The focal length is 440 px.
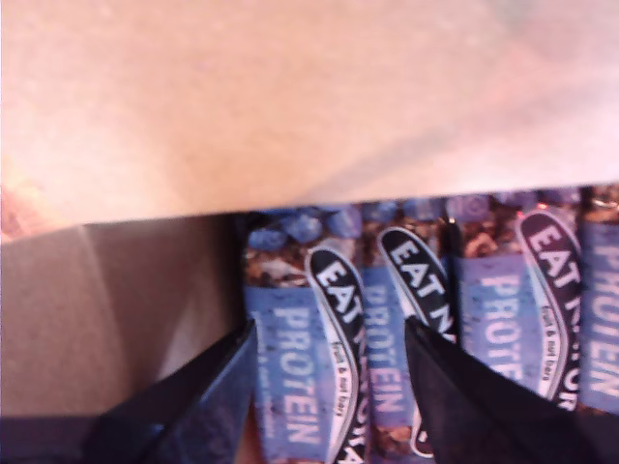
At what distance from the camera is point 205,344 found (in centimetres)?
13.5

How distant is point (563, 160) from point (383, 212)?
8.4cm

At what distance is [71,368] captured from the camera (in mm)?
91

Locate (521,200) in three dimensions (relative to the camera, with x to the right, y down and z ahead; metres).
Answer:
(0.067, -0.012, 0.143)

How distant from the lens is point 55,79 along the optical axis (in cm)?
7.3

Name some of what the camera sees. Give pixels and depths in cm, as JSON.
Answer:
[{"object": "snackbars", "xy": [291, 367], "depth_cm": 15.3}]

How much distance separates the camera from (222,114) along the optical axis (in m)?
0.076

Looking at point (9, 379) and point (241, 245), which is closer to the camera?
point (9, 379)

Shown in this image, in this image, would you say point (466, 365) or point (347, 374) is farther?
point (347, 374)

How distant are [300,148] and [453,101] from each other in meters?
0.027

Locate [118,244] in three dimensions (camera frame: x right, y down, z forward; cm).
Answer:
(-4.5, 0.2, 10.0)

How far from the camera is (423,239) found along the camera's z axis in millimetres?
154

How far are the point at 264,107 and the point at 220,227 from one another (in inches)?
3.04

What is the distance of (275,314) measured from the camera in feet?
0.488

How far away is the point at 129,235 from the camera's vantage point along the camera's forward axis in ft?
0.339

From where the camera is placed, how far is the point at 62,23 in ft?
0.219

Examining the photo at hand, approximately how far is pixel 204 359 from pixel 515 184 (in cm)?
7.7

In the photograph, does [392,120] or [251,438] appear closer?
[392,120]
